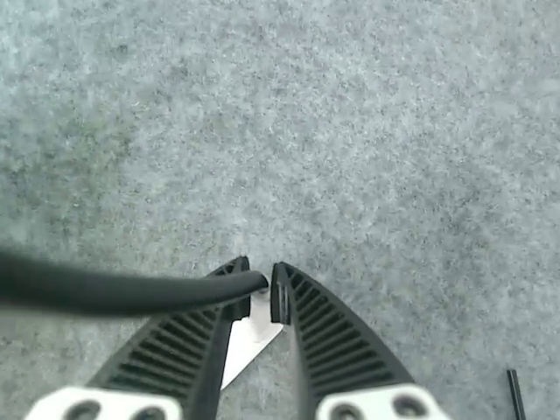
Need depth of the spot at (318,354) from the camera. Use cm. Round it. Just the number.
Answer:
9
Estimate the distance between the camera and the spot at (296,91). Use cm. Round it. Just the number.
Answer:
20
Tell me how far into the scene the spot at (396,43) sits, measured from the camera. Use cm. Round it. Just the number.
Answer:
22
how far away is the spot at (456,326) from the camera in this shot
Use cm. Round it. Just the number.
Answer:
19
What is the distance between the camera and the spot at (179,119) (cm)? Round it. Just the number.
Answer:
19
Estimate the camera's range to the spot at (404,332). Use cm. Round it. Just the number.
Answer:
18
